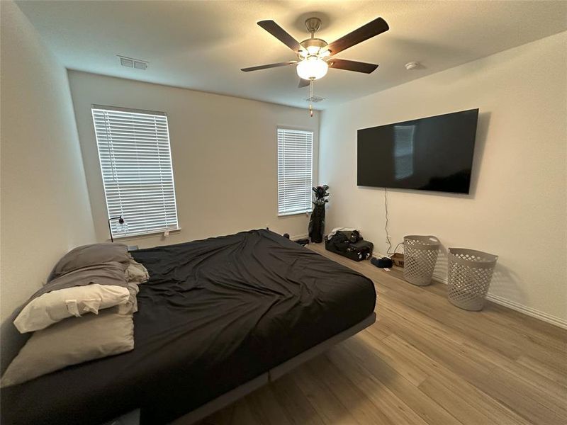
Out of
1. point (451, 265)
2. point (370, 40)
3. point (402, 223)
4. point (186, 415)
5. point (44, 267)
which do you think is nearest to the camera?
point (186, 415)

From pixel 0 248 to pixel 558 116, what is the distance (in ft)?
13.6

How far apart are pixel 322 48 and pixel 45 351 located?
2393mm

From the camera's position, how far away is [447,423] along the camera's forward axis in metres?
1.33

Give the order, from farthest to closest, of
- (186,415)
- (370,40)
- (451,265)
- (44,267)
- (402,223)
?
(402,223)
(451,265)
(370,40)
(44,267)
(186,415)

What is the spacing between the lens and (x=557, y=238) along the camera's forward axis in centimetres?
209

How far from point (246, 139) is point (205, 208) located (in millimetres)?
1375

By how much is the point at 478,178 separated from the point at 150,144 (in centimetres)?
415

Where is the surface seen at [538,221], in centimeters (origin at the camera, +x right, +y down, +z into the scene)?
(251, 9, 218)

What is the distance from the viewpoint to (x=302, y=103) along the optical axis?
396 centimetres

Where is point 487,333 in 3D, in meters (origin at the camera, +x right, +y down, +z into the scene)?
(1.88, 1.12, 2.04)

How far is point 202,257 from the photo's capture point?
7.36 ft

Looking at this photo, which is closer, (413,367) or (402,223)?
(413,367)

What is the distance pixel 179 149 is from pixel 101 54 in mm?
1253

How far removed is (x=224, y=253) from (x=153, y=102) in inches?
92.4

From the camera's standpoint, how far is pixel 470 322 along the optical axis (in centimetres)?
219

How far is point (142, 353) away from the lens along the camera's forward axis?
3.47 ft

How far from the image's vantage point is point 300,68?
178cm

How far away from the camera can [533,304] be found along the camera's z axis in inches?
88.8

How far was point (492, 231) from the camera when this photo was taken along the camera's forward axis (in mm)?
2486

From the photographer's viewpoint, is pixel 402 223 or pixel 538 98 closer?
pixel 538 98

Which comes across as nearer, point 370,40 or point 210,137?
point 370,40

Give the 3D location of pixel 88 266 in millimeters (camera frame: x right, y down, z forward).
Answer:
(-1355, 378, 1543)
